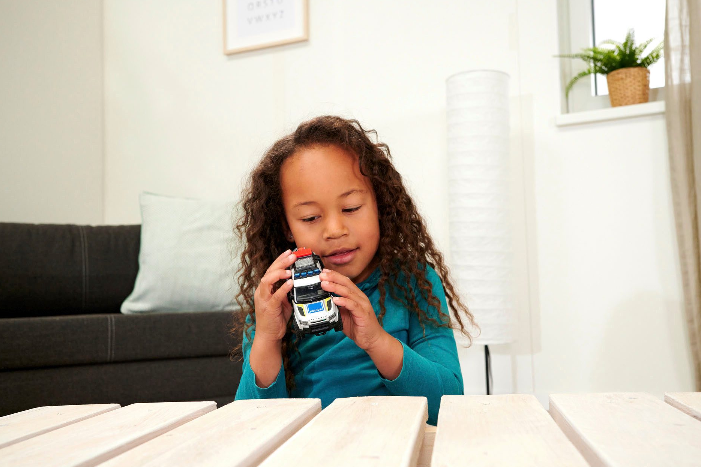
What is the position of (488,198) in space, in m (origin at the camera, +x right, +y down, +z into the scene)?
(0.46, -0.12, 1.87)

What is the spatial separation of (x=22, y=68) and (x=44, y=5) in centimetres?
35

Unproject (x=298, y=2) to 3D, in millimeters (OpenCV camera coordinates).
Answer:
(-235, -1052, 2551)

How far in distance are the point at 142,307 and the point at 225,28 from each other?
1435 millimetres

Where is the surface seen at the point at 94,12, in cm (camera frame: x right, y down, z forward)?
(-133, -115, 293)

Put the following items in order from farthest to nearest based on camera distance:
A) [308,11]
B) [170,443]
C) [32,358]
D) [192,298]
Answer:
[308,11] → [192,298] → [32,358] → [170,443]

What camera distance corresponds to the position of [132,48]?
2.91 m

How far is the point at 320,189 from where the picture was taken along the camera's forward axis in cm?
93

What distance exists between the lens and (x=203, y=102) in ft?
9.05

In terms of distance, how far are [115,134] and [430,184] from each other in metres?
1.72

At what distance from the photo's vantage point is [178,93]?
2.81m

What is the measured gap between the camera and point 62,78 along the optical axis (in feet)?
9.16

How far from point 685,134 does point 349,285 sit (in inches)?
62.6

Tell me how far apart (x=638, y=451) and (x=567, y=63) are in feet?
6.64

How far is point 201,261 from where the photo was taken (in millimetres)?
2095

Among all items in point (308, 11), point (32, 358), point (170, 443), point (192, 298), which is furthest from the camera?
point (308, 11)

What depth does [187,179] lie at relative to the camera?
2.79 m

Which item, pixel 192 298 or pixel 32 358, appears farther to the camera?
pixel 192 298

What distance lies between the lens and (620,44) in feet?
6.80

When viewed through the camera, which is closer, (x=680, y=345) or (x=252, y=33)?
(x=680, y=345)

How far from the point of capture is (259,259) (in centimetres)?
108

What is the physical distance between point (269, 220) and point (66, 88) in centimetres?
224

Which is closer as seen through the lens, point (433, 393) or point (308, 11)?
point (433, 393)
